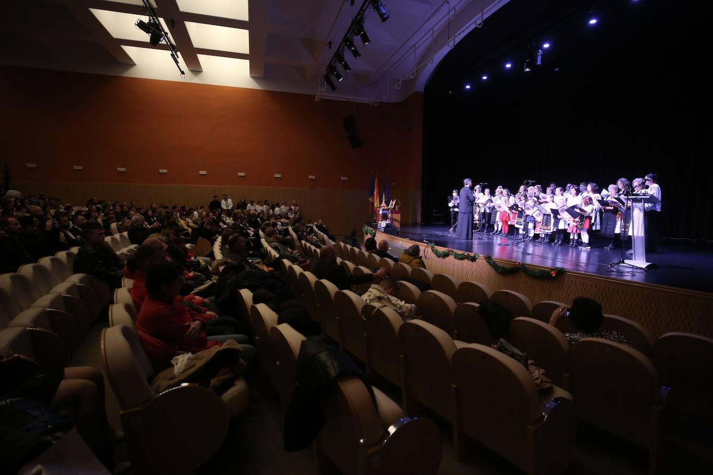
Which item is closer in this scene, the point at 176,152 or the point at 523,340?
the point at 523,340

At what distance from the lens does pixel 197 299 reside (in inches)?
134

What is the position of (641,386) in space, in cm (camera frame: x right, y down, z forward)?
(142, 74, 179)

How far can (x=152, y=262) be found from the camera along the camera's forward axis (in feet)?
8.80

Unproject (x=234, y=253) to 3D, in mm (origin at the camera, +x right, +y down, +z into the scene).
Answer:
(-1440, 193, 4215)

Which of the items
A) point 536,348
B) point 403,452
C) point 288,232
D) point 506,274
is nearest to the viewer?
point 403,452

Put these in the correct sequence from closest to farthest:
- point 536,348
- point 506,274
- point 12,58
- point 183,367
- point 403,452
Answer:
point 403,452 → point 183,367 → point 536,348 → point 506,274 → point 12,58

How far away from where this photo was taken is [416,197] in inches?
595

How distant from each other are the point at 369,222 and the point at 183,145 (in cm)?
778

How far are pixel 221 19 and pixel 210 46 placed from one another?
9.94 ft

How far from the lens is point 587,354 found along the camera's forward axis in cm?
196

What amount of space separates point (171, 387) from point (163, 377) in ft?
0.58

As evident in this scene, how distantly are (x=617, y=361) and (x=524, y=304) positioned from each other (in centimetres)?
121

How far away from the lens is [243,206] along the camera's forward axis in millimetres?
13539

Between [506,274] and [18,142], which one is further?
[18,142]

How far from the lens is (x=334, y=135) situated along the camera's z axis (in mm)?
15172

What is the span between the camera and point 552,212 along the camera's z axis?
8.27m

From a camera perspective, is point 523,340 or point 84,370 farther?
point 523,340

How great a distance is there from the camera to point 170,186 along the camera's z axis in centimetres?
1348

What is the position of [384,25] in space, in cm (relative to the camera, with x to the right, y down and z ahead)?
(84, -645, 1085)

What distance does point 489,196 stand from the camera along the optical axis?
1068 cm

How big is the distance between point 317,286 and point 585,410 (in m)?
2.20

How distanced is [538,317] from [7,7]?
1436 cm
